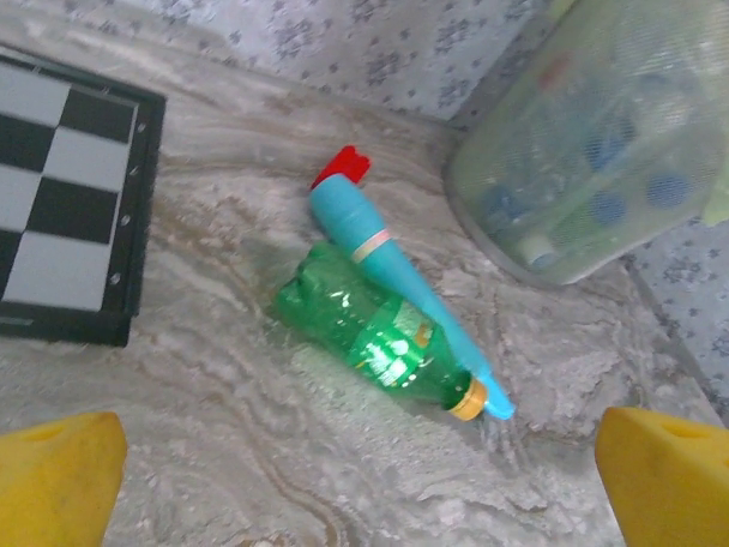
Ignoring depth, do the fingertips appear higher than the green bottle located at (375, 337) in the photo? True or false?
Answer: False
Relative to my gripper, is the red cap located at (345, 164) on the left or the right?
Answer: Left
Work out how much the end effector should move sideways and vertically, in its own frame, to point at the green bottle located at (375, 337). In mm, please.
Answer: Right by 12 millimetres; down by 102 millimetres
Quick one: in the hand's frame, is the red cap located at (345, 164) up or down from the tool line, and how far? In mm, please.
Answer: Down by 36 millimetres
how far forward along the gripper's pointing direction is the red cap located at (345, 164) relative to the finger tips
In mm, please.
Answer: 358 millimetres
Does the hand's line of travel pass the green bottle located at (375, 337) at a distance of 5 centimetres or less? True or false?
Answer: False
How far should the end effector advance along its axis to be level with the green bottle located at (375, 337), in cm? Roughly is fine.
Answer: 18 centimetres
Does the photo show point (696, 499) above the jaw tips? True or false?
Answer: False
